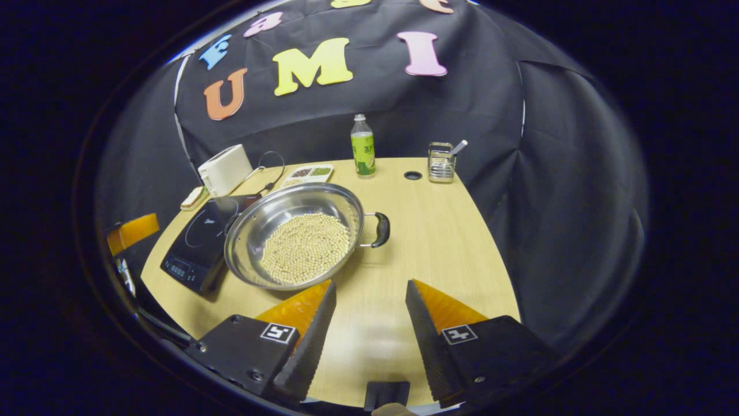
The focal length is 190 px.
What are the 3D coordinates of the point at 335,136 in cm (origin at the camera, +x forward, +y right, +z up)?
(71.6, -15.0, 37.1)

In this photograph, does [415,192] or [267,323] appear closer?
[267,323]

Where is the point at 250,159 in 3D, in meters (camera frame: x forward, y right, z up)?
(0.785, -0.636, 0.320)

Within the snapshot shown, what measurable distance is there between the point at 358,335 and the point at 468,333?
0.662 feet

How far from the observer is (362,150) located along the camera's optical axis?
1.594 feet

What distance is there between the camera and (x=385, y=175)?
0.565 metres

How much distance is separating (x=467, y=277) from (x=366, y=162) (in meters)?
0.420

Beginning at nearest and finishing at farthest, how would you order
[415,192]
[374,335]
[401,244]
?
[374,335] < [401,244] < [415,192]

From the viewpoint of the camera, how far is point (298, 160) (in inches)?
31.30

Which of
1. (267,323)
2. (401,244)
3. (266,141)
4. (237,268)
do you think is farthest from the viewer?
(266,141)

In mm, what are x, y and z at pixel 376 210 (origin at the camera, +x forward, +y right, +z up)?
(429, 14, 7)

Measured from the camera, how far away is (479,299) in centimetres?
21.8

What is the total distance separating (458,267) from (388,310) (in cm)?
14.1

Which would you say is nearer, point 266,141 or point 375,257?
point 375,257

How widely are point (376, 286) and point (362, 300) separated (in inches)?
1.30

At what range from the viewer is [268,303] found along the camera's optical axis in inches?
9.63

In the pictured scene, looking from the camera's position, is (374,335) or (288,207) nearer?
(374,335)

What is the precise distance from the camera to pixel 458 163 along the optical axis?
73.1cm

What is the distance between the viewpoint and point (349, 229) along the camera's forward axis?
1.154 feet

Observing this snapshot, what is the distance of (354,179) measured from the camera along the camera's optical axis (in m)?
0.560

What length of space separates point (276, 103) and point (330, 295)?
0.871 metres

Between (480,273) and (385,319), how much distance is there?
17.7 centimetres

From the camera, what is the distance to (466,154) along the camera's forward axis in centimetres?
69.6
